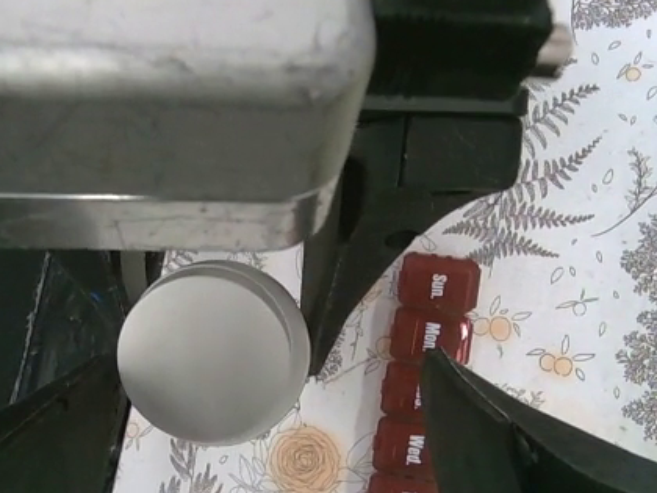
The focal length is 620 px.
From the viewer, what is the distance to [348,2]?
4.5 cm

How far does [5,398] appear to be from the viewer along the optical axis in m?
0.359

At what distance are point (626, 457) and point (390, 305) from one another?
0.256 meters

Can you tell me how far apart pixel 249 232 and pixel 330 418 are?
0.294 metres

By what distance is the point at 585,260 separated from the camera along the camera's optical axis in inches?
13.22

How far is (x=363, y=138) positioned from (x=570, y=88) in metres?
0.266

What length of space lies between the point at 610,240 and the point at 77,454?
0.300m

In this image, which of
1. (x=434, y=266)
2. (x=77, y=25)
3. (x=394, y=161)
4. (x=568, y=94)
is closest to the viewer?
(x=77, y=25)

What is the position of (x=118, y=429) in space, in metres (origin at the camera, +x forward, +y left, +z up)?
(0.350, 0.125, -0.109)

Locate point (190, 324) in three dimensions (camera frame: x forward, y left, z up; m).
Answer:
(0.134, 0.031, -0.017)

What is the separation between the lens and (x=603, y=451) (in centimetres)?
9.2

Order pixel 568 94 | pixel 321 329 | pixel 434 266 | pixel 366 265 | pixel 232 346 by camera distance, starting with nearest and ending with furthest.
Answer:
1. pixel 232 346
2. pixel 366 265
3. pixel 321 329
4. pixel 434 266
5. pixel 568 94

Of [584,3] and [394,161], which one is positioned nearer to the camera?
[394,161]

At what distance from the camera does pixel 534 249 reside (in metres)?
0.340

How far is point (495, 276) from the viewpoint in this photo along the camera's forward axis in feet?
1.115

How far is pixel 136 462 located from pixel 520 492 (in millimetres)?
301

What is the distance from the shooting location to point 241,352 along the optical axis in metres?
0.136

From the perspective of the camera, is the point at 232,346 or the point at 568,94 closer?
the point at 232,346

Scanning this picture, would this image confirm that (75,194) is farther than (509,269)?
No

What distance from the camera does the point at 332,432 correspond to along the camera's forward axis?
0.333 m

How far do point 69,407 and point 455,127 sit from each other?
0.283 feet

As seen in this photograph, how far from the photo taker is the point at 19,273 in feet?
1.228

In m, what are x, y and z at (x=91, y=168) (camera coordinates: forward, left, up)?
(0.047, 0.019, 0.006)
